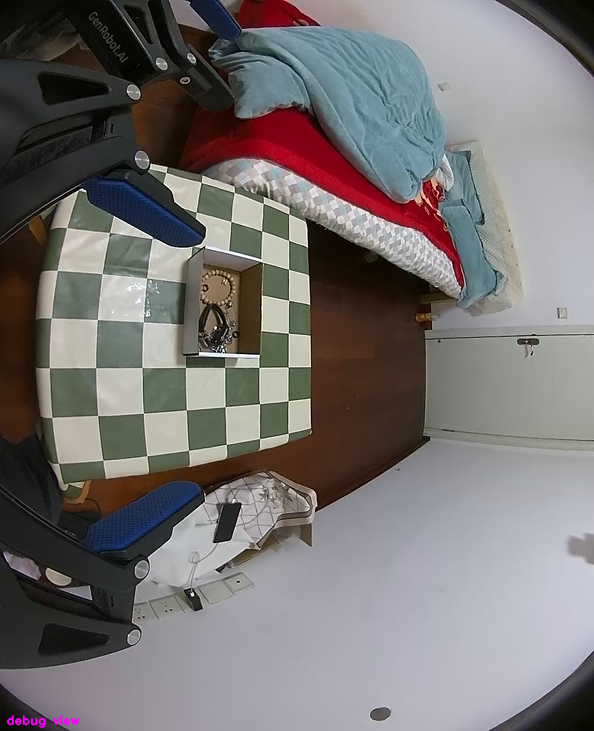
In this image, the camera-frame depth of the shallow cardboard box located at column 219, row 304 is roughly 50.1 cm.
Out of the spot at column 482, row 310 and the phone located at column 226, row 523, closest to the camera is the phone located at column 226, row 523.
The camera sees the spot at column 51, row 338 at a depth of 31.4 cm.
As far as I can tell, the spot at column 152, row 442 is 42.4 cm from the camera.
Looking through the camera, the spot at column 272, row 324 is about 58.8 cm away.
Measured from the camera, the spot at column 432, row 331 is 213.8 cm away.
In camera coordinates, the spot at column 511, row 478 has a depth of 115.4 cm.
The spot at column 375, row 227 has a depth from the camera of 85.8 cm.
